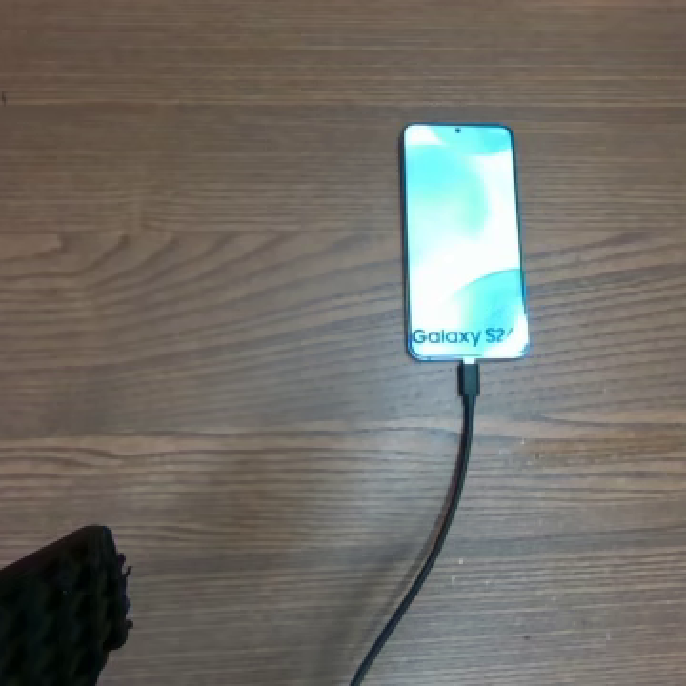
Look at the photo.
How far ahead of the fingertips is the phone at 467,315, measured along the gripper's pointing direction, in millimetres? Still 285 mm.
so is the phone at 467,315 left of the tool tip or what No.
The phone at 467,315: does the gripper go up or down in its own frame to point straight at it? The gripper should go down.
